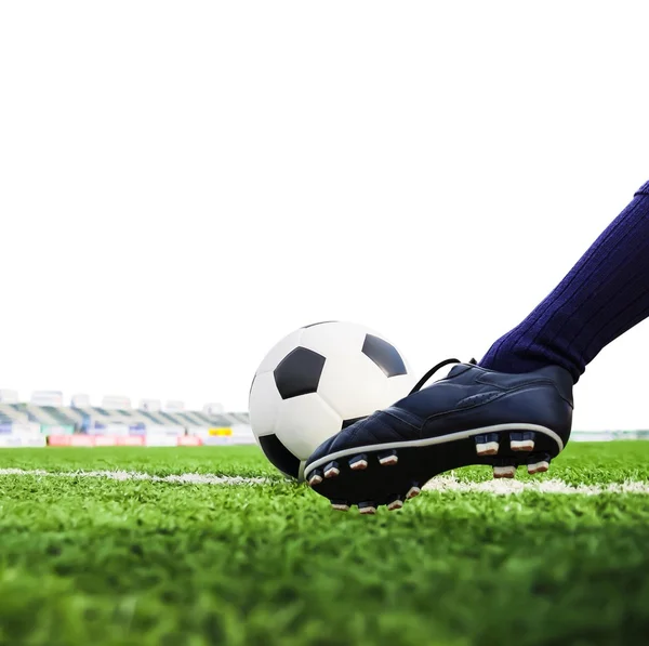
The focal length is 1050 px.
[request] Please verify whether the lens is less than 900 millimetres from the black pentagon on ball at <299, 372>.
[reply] nope
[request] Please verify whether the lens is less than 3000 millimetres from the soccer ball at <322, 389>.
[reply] yep
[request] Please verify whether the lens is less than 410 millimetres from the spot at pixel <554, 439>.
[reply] nope
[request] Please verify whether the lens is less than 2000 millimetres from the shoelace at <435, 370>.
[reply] yep
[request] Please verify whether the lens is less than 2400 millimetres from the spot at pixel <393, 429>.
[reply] yep
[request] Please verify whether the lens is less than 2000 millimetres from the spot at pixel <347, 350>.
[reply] yep
